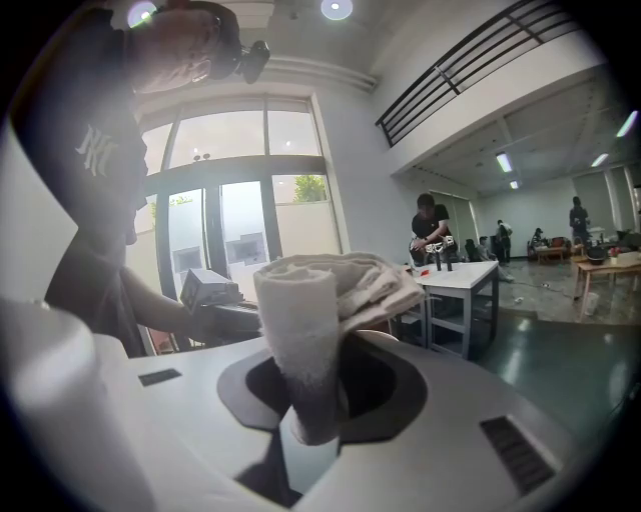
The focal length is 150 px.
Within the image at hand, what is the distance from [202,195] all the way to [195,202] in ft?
0.46

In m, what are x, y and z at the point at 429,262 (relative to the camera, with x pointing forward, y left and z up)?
(1.735, -1.365, -0.072)

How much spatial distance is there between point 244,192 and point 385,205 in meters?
2.22

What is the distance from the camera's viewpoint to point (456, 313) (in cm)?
99.7

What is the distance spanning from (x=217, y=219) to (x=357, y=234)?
1.97 m

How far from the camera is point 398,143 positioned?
2088 mm

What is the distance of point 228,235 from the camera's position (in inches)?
72.80

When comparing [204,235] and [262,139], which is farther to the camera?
[262,139]

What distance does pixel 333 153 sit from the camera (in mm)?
2102

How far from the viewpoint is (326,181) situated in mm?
2358

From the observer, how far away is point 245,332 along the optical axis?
189mm

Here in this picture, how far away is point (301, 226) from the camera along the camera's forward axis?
223.1cm

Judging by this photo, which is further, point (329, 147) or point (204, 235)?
point (329, 147)

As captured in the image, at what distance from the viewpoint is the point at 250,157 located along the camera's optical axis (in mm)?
1913

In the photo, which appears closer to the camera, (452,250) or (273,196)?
(452,250)

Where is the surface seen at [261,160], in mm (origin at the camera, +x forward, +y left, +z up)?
(1982, 945, 1473)

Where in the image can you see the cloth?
(316, 301)

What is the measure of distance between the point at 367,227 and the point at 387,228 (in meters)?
0.41
